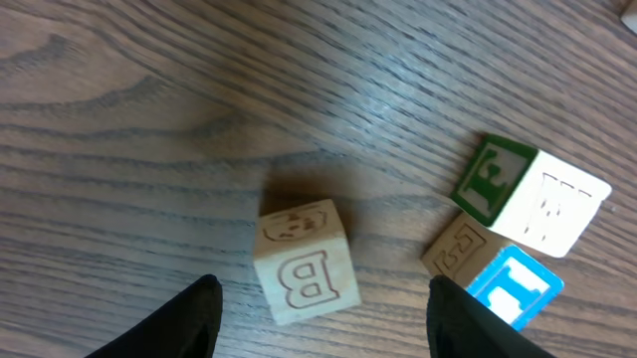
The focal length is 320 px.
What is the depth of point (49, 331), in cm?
13.7
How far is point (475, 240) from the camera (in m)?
0.12
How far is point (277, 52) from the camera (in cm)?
11.2
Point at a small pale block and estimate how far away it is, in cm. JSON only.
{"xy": [472, 255], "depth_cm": 11.5}
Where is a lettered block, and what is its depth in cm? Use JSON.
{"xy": [304, 268], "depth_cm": 10.2}
